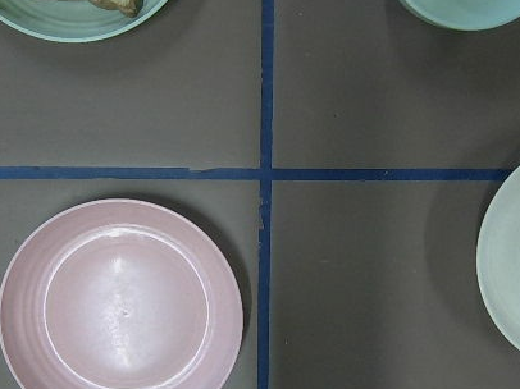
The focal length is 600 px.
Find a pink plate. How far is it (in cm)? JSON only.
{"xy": [121, 316], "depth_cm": 52.1}
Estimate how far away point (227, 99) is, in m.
0.497
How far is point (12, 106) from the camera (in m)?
0.496
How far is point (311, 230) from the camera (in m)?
0.514
